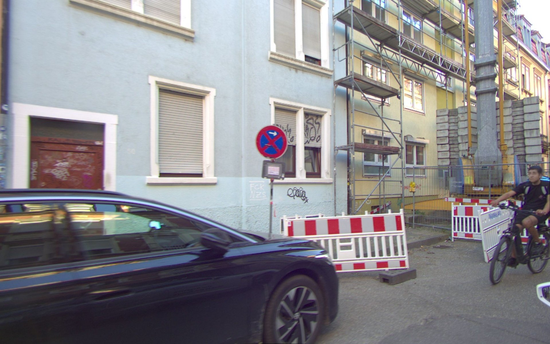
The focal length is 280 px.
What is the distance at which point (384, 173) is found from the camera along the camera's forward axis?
11.1 metres

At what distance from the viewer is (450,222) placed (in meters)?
10.0

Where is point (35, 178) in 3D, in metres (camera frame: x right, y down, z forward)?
(-4.37, 0.08, 5.09)

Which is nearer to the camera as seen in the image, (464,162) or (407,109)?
(464,162)

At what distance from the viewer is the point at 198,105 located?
22.6 feet

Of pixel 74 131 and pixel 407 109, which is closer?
pixel 74 131

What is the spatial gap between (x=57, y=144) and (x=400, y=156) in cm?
1129

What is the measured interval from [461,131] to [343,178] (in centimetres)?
581

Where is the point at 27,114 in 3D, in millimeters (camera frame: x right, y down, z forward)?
(-4386, -1007, 4958)

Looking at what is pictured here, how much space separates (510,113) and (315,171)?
317 inches

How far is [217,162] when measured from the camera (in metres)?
6.97

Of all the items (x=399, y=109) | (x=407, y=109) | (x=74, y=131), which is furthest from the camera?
(x=407, y=109)

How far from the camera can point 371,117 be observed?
10.6 m

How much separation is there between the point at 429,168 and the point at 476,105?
14.2 ft

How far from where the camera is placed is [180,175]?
6.40 m

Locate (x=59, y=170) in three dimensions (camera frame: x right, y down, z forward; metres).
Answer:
(-4.06, -0.06, 5.27)

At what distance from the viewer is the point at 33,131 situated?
5.07 metres

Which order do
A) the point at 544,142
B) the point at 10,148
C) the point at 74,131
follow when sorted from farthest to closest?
the point at 544,142, the point at 74,131, the point at 10,148

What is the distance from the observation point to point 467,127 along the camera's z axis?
10756mm

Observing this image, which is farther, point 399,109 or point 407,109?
point 407,109

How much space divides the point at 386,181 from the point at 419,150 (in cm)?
321

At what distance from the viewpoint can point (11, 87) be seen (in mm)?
4774

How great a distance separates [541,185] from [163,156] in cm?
716
